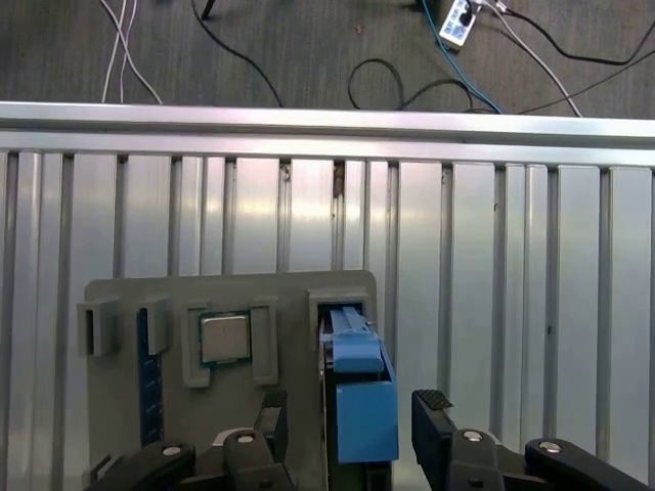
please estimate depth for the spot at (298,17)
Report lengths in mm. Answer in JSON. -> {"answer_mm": 1153}
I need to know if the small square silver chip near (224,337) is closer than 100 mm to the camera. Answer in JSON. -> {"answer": false}
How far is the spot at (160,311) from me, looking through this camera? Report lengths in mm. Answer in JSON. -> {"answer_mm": 276}
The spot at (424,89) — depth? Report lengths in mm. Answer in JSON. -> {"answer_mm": 1156}
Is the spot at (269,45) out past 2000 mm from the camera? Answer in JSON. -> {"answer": false}
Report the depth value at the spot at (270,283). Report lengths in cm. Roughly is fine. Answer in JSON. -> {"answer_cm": 29}
